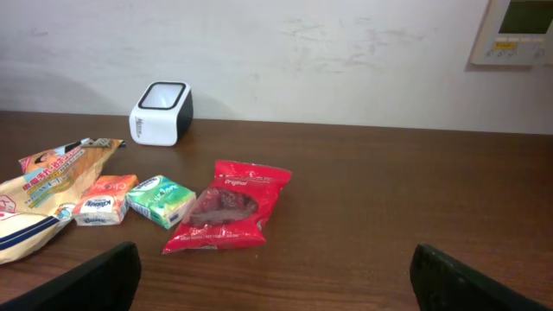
Distance, the point at column 490, row 214 to the beige wall panel at column 517, row 32?
A) 18.9 cm B) 37.4 cm
B
Are the camera and the beige wall panel at column 517, row 32 separated by more than 100 cm?
A) Yes B) No
B
Quick one: depth of the plain white wall at column 301, row 52?
A) 90.5 cm B) 35.3 cm C) 56.5 cm
C
What's the 3D distance the point at column 79, row 149 to the plain white wall at column 301, row 52?
A) 75.1 cm B) 42.1 cm C) 134.2 cm
B
Which object lies further away from the lens, the point at column 269, row 264 or the point at column 490, row 214?
A) the point at column 490, row 214 B) the point at column 269, row 264
A
Of the point at column 122, row 14 and the point at column 340, row 206, which sits deeper in the scene?
A) the point at column 122, row 14 B) the point at column 340, row 206
A
Estimate the true distance between the point at column 340, row 206 and the point at column 385, row 161.
A) 34.5 cm B) 16.4 cm
B
Distance of the point at column 385, row 161 from the lens?
A) 20.2 cm B) 49.3 cm C) 76.8 cm D) 31.6 cm
B
